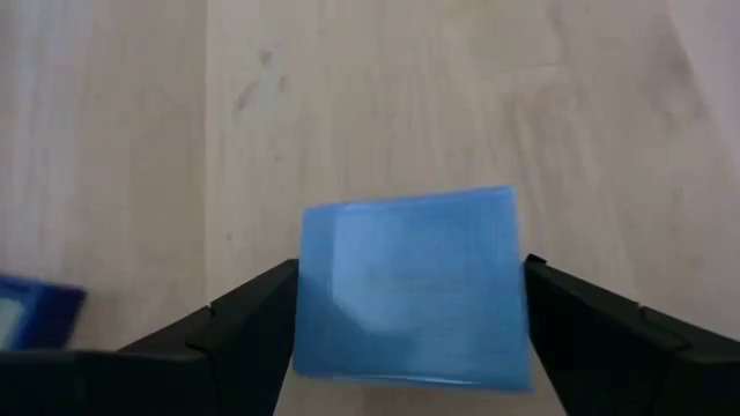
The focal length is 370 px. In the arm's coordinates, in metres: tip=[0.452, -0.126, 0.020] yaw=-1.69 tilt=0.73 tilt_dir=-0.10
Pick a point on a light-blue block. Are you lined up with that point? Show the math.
Light-blue block: at (412, 313)
Where the gripper would land if lowered straight down: (408, 273)
Offset right in the picture ≈ 0.000 m
Offset up in the picture ≈ -0.013 m
Picture right, in the arm's axes = (cos(yaw), sin(yaw)) = (cos(-1.69), sin(-1.69)) = (-0.119, -0.993)
Picture up, in the arm's axes = (-sin(yaw), cos(yaw)) = (0.993, -0.119)
Move = offset right * picture right + offset up * picture up = 0.000 * (-0.119, -0.993) + (-0.013) * (0.993, -0.119) = (-0.013, 0.002) m
Goal = tip + move = (0.452, -0.126) + (-0.013, 0.002) = (0.439, -0.124) m
Distance to move = sqrt((-0.013)^2 + 0.002^2) = 0.013 m
Lined up (within 0.02 m)? 0.013 < 0.02, so yes
